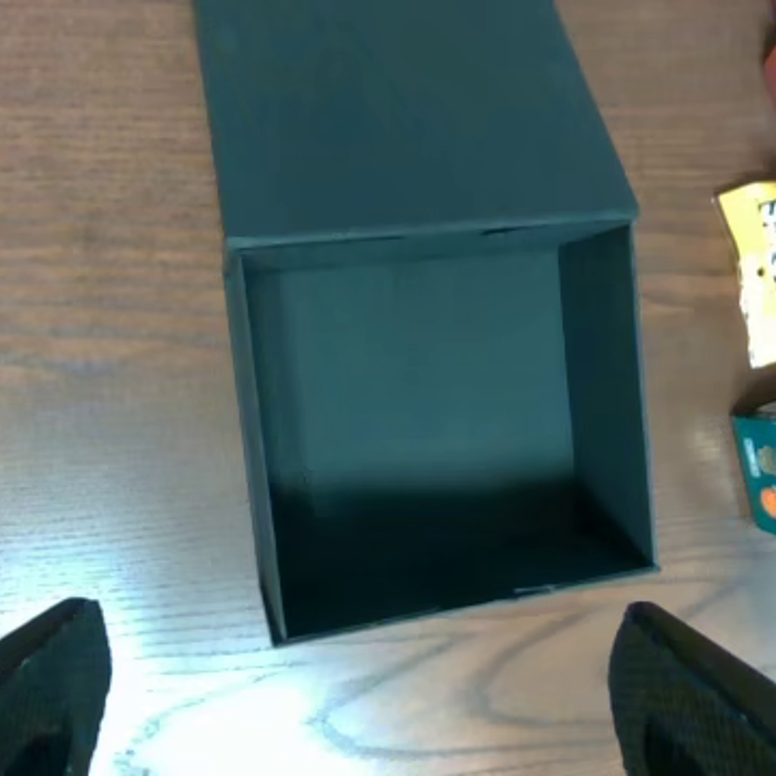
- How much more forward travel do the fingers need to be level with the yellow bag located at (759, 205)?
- 363 mm
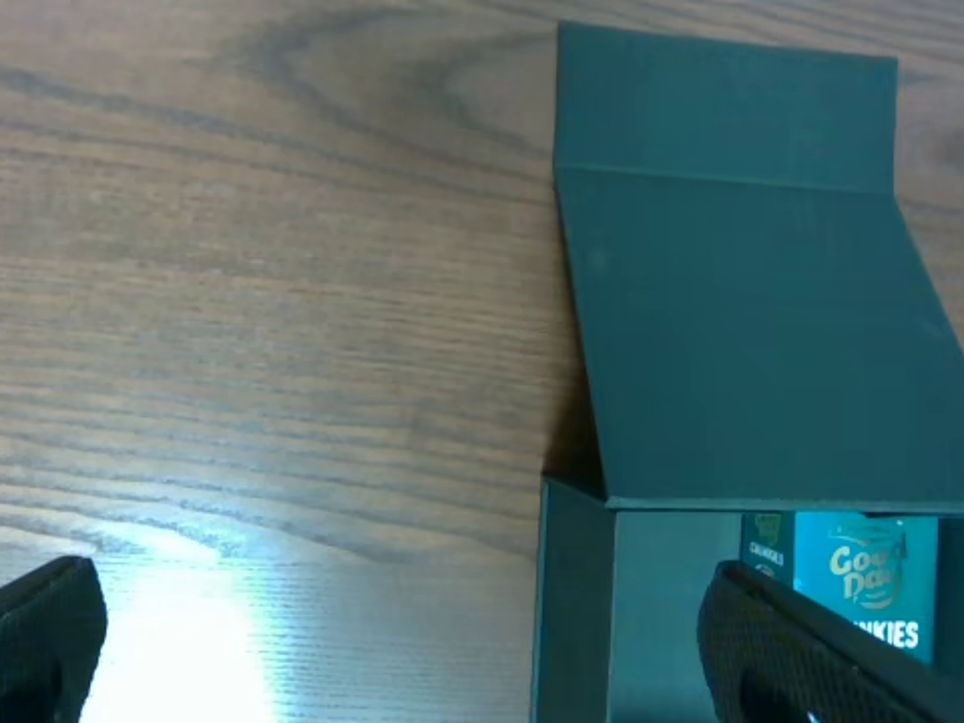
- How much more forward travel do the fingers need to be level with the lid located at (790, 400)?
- 187 mm
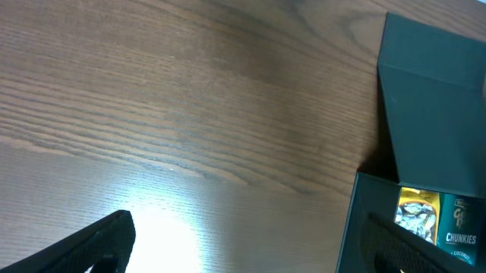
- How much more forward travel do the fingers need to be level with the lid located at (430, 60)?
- 327 mm
